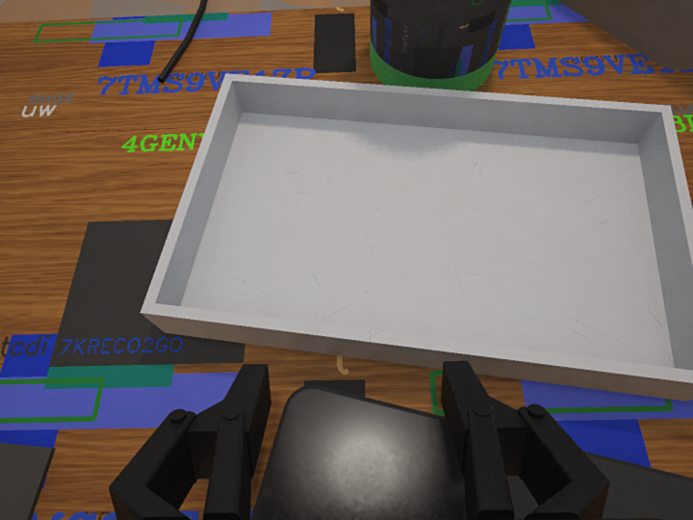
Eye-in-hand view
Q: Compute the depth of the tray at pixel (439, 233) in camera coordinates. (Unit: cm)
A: 21.4 cm
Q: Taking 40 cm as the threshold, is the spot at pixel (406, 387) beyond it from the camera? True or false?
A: False
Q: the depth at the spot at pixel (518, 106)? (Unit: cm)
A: 22.2 cm
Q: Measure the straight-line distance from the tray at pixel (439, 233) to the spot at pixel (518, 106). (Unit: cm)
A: 7.2 cm
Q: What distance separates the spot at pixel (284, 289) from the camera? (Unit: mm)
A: 205 mm
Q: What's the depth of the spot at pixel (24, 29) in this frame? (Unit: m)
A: 0.295 m
